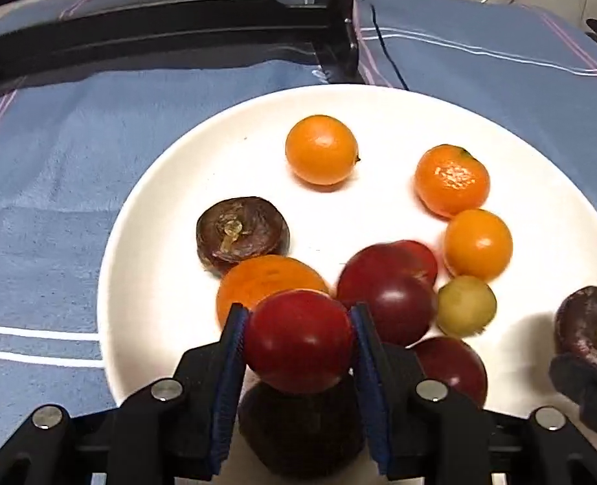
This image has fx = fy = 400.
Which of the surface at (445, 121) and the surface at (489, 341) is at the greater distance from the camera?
The surface at (445, 121) lies farther out.
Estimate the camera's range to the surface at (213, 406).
It's roughly 8.0 cm from the lens.
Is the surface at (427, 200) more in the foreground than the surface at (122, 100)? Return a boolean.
True
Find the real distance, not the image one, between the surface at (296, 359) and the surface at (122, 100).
Roughly 25.4 cm in a straight line.
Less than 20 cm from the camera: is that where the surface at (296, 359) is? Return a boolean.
True
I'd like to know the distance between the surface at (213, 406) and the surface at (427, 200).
Somewhere around 16.3 cm.
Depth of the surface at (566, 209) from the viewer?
Its depth is about 19.8 cm.
